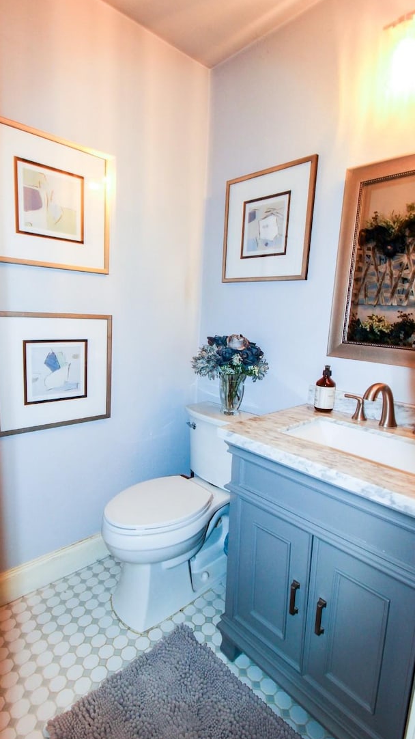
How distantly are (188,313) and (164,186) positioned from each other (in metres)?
0.62

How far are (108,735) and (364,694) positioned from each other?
73cm

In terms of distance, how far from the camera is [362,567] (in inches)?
35.5

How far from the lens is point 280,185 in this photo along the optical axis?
1.56 meters

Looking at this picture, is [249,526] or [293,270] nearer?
[249,526]

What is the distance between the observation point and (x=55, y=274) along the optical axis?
1474 millimetres

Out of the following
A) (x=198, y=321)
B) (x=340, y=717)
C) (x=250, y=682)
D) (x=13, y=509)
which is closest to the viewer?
(x=340, y=717)

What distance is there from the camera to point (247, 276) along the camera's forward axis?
172cm

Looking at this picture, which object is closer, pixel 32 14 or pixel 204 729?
pixel 204 729

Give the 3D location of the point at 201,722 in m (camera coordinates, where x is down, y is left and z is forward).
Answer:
(1.06, 0.02, 1.10)

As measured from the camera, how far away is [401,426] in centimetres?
125

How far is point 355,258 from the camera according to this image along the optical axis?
4.42 ft

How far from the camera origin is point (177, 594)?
155 cm

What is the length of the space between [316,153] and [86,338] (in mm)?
1190

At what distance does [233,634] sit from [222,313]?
134cm

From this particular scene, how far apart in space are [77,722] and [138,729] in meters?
0.18

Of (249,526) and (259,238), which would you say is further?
(259,238)

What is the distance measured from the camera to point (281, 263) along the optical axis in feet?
5.16

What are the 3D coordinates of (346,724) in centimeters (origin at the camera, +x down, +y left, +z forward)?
(94, -37, 97)

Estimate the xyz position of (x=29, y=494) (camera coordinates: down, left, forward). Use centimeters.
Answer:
(52, 74, 154)

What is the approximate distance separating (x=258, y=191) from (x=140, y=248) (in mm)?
588

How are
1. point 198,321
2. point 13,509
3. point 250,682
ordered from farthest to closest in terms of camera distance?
point 198,321
point 13,509
point 250,682

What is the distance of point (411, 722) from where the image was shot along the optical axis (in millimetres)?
784
